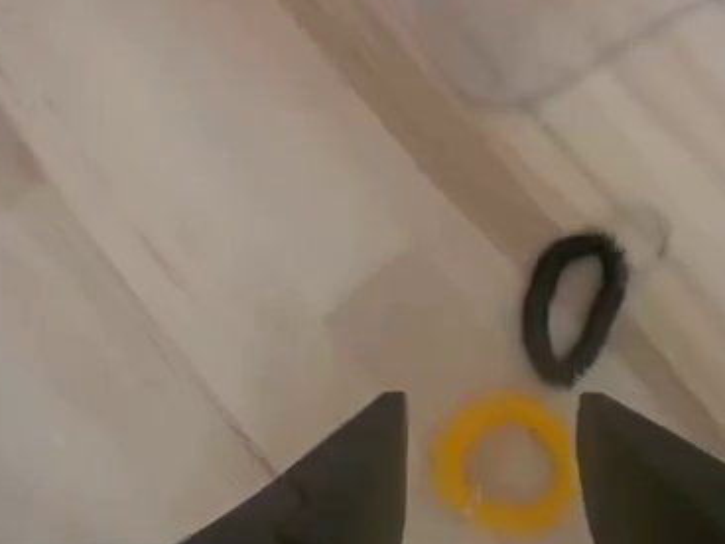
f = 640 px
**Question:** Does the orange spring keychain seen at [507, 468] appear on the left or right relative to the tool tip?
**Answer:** Right

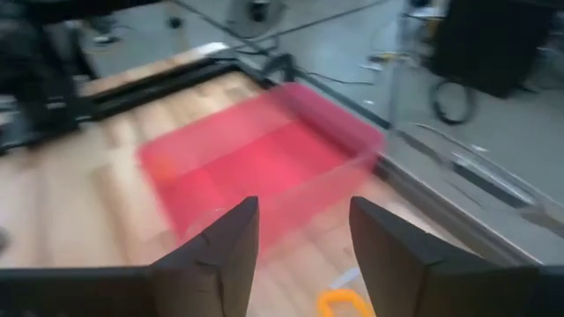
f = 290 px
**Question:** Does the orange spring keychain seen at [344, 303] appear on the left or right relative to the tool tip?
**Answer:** Right

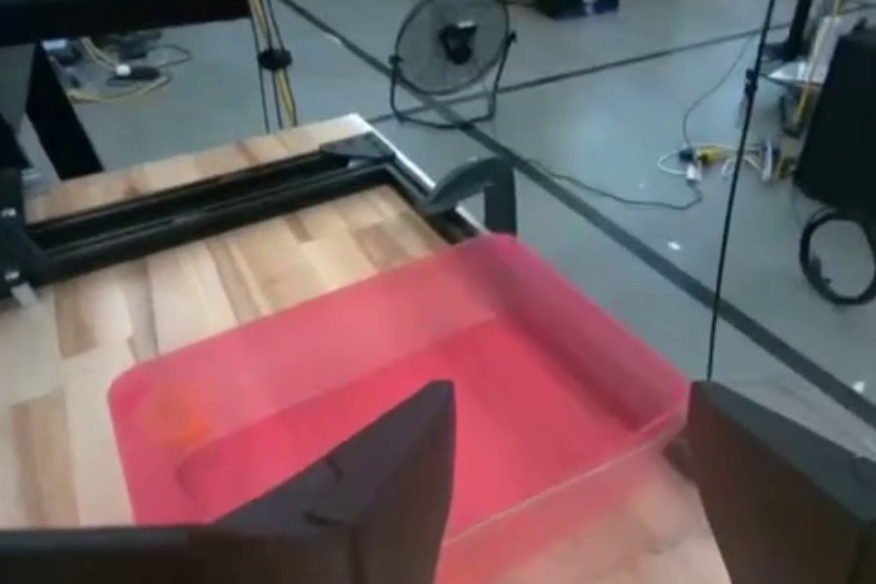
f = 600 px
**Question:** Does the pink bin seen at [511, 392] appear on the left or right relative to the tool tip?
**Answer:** Left

